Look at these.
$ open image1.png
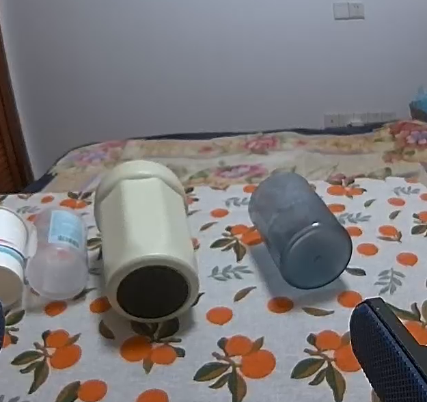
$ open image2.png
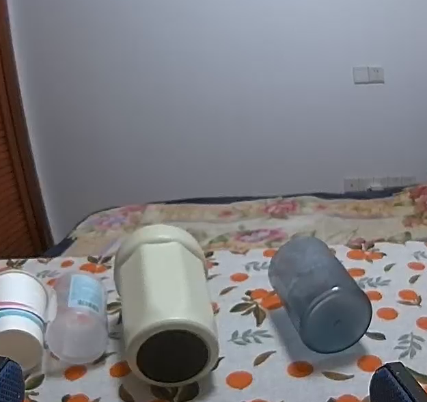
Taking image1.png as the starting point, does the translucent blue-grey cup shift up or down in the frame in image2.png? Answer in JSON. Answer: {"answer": "down"}
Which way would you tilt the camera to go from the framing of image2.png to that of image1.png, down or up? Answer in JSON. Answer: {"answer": "down"}
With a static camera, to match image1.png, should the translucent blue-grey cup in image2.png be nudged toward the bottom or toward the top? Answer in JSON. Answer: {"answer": "toward the top"}
